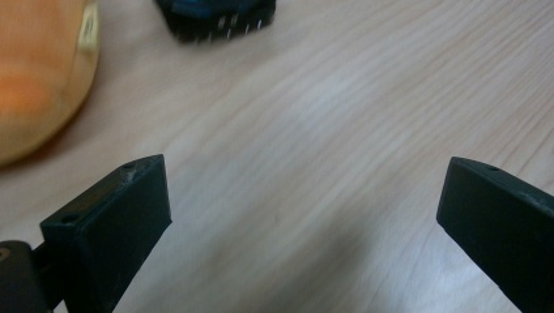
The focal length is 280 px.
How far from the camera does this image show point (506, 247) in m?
0.07

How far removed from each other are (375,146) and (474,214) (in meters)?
0.07

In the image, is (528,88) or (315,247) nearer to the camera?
(315,247)

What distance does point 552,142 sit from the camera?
0.15m

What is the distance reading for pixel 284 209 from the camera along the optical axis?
13.0 cm

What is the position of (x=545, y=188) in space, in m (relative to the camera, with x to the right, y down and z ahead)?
(0.130, 0.015, 0.136)

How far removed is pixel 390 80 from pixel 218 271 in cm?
13.5

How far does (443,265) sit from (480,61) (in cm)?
12.4

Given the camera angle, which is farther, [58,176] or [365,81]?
[365,81]

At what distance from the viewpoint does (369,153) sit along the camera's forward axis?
0.466 feet

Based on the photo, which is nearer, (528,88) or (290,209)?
(290,209)

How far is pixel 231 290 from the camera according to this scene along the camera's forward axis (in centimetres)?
11.6

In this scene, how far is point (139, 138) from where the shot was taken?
143mm

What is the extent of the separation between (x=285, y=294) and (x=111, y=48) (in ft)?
0.54

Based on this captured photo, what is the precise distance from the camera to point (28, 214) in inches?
5.00

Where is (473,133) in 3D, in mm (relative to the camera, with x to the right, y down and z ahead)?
(103, -12, 148)

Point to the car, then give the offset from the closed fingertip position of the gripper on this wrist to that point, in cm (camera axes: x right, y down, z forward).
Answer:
[216,17], offset (-4.4, -8.7, 4.8)

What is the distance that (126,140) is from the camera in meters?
0.14

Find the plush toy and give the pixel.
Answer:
(41,72)
